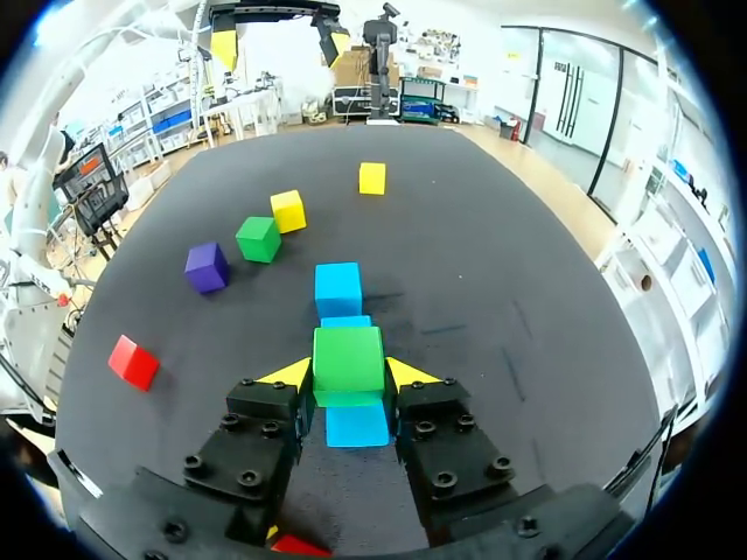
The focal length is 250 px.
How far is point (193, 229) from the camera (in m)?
0.258
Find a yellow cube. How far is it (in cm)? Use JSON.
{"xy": [286, 204], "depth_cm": 23.0}
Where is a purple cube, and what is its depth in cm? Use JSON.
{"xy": [206, 268], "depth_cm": 17.7}
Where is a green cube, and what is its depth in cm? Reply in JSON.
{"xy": [258, 238], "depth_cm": 19.6}
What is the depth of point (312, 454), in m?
0.113
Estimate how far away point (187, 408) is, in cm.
12.3
